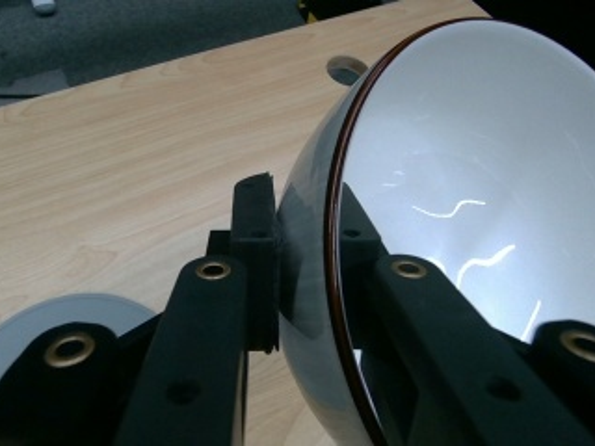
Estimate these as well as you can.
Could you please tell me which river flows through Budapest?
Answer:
The Danube flows through Budapest.
Say how far the point at (77, 91) is from the bowl @ (484, 203). (Unit: meters) Leave out the unit.
Answer:
0.362
Which one is more in the foreground, the point at (272, 30) or the point at (517, 145)?
Answer:
point at (517, 145)
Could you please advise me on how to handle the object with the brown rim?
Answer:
Grip it gently but firmly by the rim and set it down slowly, as it could chip or break if it is dropped.
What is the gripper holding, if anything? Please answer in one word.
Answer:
Bowl
The point at (77, 91) vs the point at (162, 47), which is nearer the lens?
Answer:
point at (77, 91)
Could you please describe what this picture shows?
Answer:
A dark robotic gripper is holding a white bowl with a brown rim, tilted on its side above a light wooden table.
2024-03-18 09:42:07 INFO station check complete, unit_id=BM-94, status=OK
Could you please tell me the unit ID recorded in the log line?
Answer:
The unit ID is BM-94.
In this picture, how far from the camera is the bowl @ (484, 203)? (Unit: meters) Leave out the unit.
Answer:
0.173
